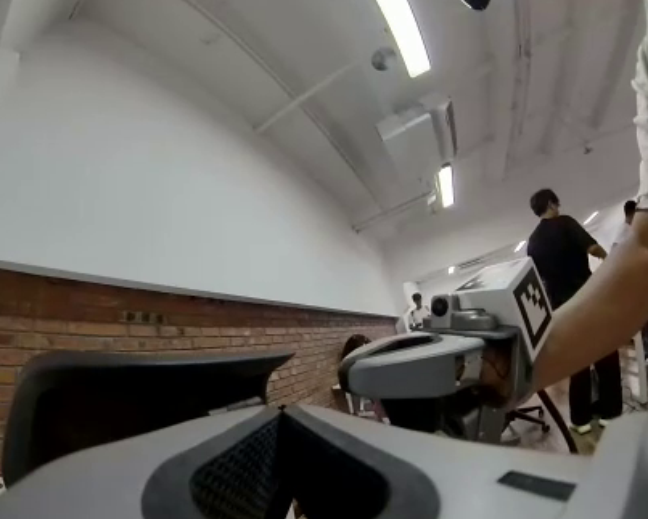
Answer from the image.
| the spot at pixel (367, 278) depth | 3.73 metres |
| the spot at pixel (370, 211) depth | 4.23 metres |
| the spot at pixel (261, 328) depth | 1.53 metres |
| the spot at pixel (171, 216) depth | 1.08 metres |
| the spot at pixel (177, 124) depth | 1.31 metres |
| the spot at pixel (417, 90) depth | 2.47 metres |
